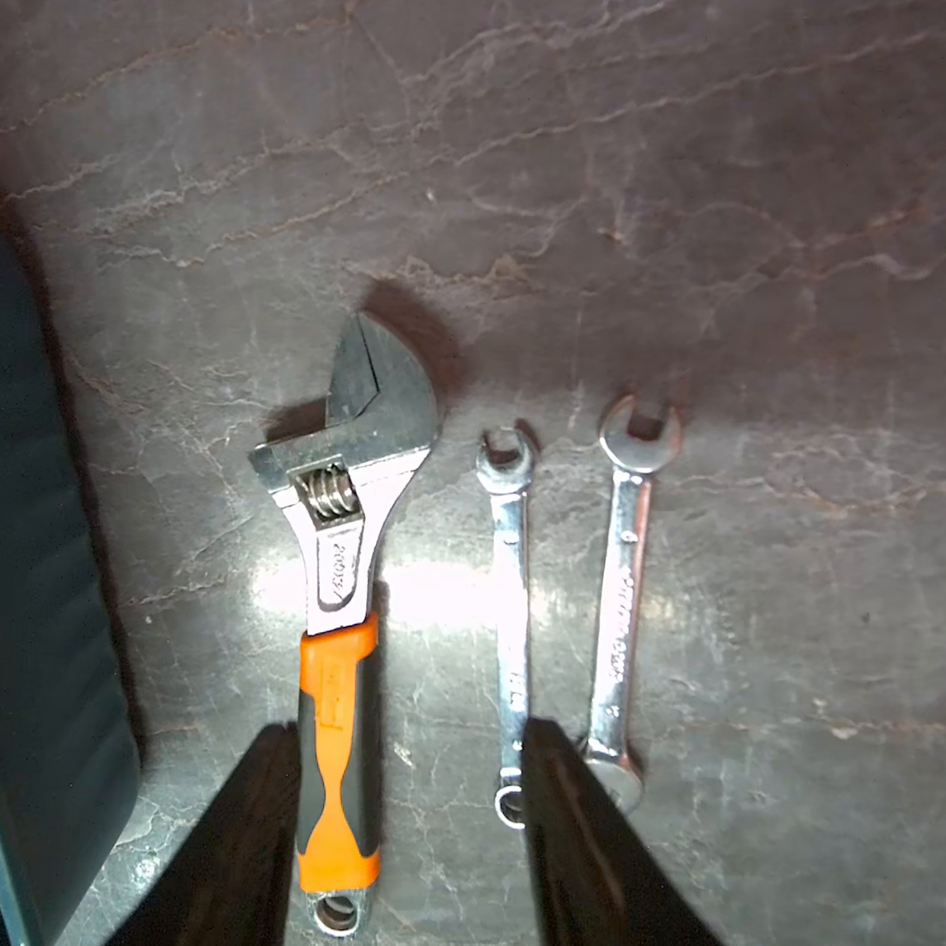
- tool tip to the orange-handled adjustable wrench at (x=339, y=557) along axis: 6.8 cm.
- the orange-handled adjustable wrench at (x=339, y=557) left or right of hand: Left.
